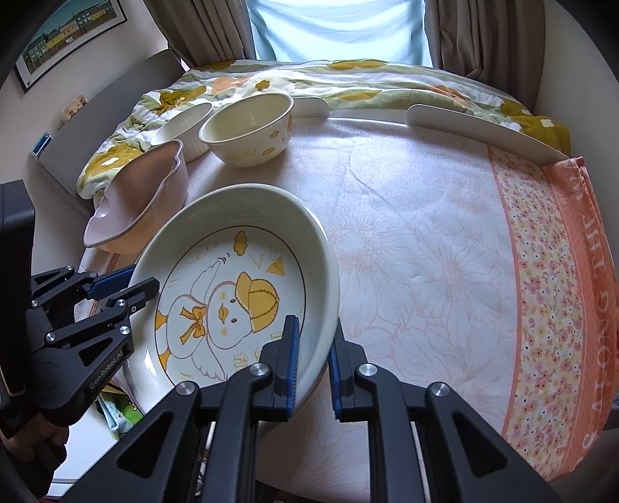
### Which is further off, the round table at (426, 240) or the duck plate at (232, 306)?
The round table.

### Depth of the spot at (206, 295) from the viewer?
Approximately 0.159m.

### Quick one: depth of the flowered quilt at (348, 81)?
Approximately 0.711m.

